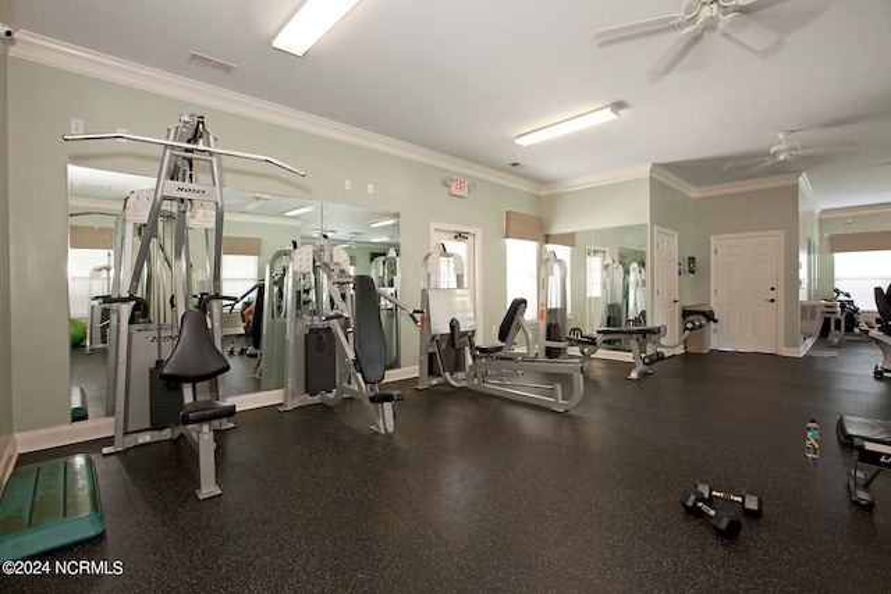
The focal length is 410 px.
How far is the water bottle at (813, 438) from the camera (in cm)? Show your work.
Opposite edges: (812, 418), (812, 458)
Physical size: about 25.6 cm
Size in pixels = 458 - 418 = 40 px
Depth = focal length * physical size / size in pixels = 410 * 25.6 / 40 = 262.4 cm
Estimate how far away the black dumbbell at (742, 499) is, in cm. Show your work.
Opposite edges: (695, 486), (761, 509)
Physical size: about 34.2 cm
Size in pixels = sqrt((761 - 695)^2 + (509 - 486)^2) = 70 px
Depth = focal length * physical size / size in pixels = 410 * 34.2 / 70 = 200.3 cm
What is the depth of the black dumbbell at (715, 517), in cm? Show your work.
Opposite edges: (681, 499), (740, 532)
Physical size: about 30.0 cm
Size in pixels = sqrt((740 - 681)^2 + (532 - 499)^2) = 68 px
Depth = focal length * physical size / size in pixels = 410 * 30.0 / 68 = 180.9 cm
